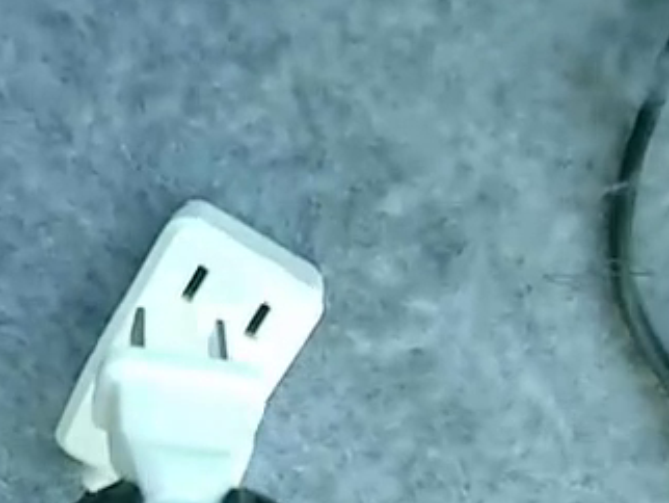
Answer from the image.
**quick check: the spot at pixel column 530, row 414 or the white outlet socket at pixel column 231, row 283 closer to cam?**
white outlet socket at pixel column 231, row 283

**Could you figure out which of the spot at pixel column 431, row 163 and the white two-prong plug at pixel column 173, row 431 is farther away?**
spot at pixel column 431, row 163

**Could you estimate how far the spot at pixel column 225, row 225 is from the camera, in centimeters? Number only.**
15.6

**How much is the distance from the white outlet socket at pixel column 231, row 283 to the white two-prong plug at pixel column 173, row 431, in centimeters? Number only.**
2.8

